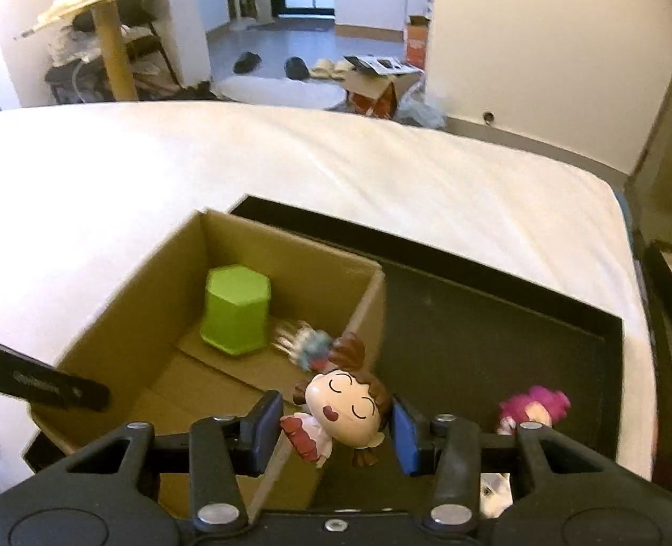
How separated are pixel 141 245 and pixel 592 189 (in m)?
0.62

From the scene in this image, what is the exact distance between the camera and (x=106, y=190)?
20.30 inches

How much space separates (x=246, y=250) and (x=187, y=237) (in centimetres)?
4.9

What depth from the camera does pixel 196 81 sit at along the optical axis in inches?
70.73

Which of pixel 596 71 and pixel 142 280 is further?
pixel 596 71

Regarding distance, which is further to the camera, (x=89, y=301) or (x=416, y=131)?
(x=416, y=131)

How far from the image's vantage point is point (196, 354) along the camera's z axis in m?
0.32

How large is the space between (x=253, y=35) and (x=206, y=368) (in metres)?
2.98

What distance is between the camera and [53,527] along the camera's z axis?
4.1cm

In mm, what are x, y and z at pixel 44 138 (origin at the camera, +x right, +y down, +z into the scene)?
(-655, -320, 682)

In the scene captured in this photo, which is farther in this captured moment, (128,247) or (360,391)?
(128,247)

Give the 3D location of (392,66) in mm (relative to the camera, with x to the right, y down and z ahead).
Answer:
(228, -856, 1473)

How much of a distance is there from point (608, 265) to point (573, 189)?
0.15 meters

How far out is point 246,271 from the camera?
1.031ft

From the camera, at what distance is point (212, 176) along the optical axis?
0.52 metres

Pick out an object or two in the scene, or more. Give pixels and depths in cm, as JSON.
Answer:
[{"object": "brown-haired doll figurine", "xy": [346, 406], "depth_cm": 12.2}, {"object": "pink-haired figurine", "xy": [534, 406], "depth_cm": 25.9}, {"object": "black tray", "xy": [484, 316], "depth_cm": 35.7}, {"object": "green hexagonal cup", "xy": [235, 309], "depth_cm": 28.9}, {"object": "small blue-haired figurine", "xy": [306, 345], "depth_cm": 30.6}, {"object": "cardboard box", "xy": [139, 294], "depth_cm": 26.4}]

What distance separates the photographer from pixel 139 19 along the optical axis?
133.0 cm

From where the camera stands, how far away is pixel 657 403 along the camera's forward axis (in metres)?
0.34
